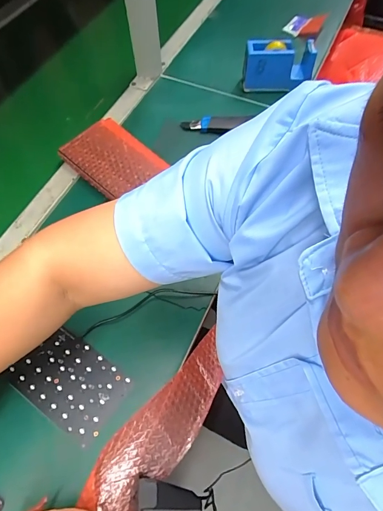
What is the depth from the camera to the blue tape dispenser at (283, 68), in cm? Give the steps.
Opposite edges: (243, 64), (315, 64)
Real size across the line of sight ≈ 14.0 cm
Apparent size = 315 - 243 = 72 px
Focal length ≈ 350 px
Depth = focal length · real size / apparent size = 350 · 14.0 / 72 = 68.1 cm
